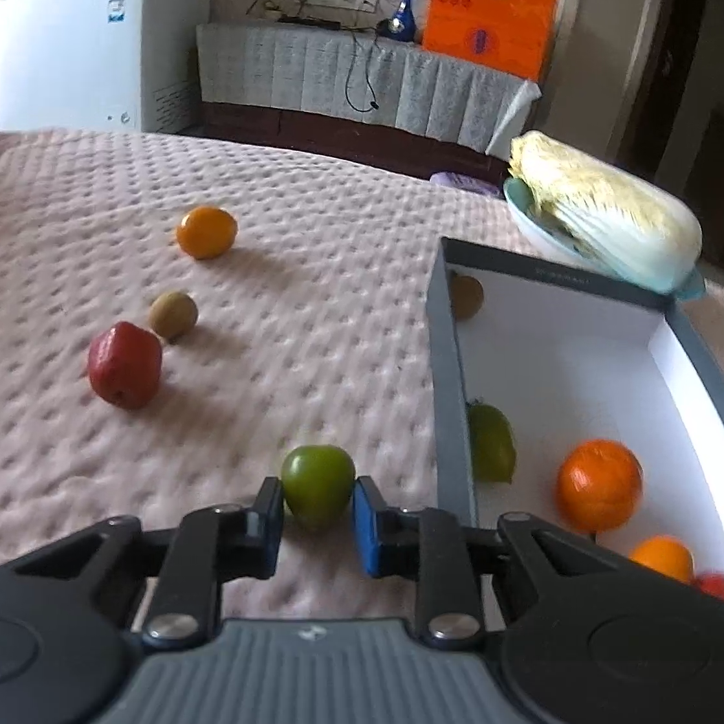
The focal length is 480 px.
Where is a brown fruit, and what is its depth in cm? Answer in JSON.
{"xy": [466, 296], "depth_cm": 26.2}
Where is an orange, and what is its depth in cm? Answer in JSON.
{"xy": [208, 232], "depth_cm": 27.8}
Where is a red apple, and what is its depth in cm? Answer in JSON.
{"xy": [125, 365], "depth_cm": 18.7}
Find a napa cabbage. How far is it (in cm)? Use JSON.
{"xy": [612, 216], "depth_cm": 31.3}
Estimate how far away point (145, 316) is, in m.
0.24
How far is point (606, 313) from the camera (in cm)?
26.5
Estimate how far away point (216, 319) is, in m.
0.25
